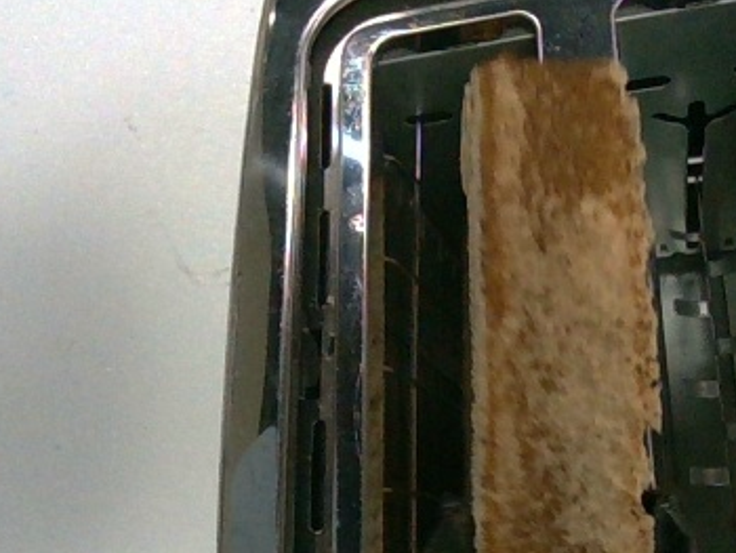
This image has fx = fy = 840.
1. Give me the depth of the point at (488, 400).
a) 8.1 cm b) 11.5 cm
a
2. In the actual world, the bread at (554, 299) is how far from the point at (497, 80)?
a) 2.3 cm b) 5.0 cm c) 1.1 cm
a
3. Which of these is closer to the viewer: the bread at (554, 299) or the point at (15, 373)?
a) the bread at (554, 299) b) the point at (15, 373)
a
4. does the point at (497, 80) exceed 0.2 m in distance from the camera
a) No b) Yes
a
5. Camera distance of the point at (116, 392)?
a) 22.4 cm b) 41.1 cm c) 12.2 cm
b
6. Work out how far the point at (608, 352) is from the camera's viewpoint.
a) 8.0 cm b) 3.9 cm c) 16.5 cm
a
